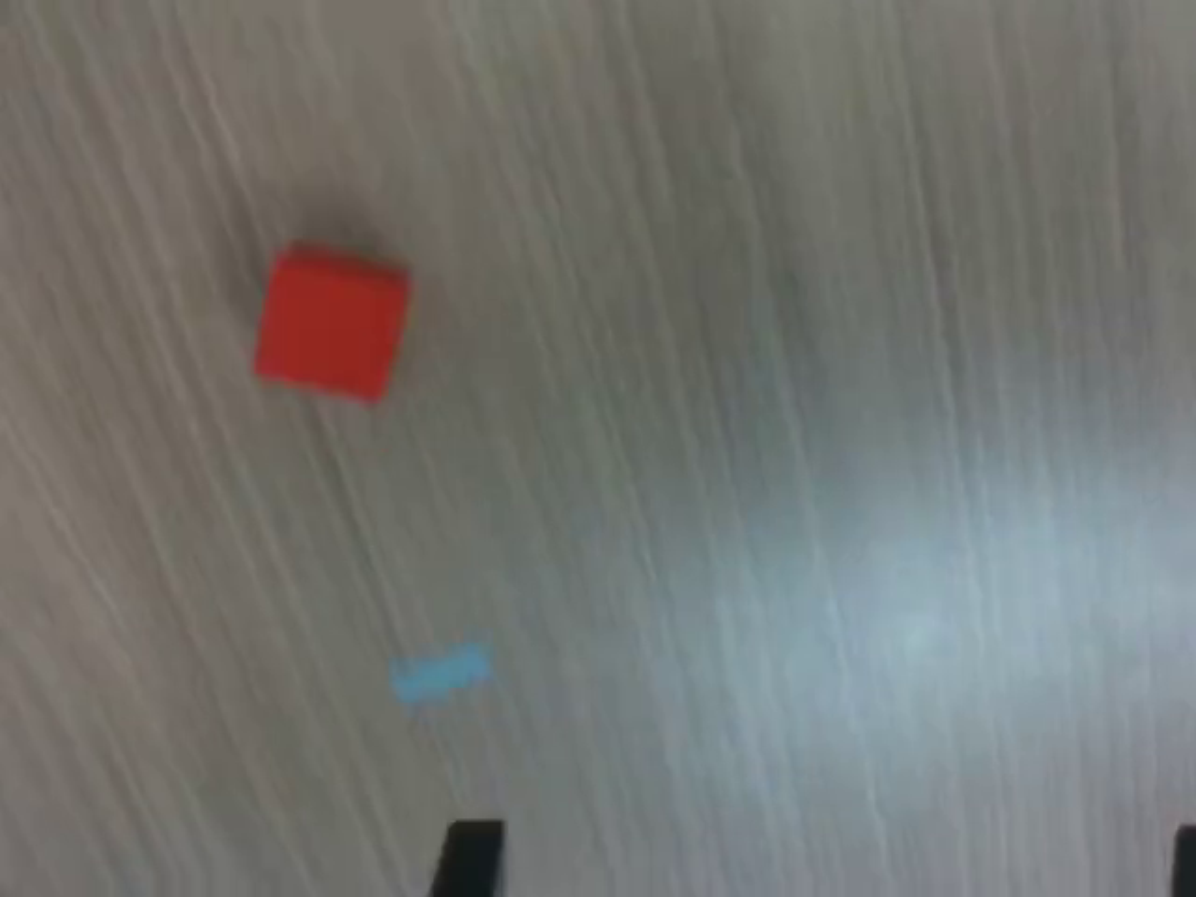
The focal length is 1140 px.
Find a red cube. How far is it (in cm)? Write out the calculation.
Location: (333, 316)
Edge pixels: (266, 306), (398, 337)
Size in the image = √((398 − 266)² + (337 − 306)²) = 136 px
True size ≈ 2.6 cm
Distance = focal length × true size / size in the image = 1140 × 2.6 / 136 = 21.8 cm
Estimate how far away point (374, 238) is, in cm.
24.3
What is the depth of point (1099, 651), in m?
0.30
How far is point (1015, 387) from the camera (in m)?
0.27
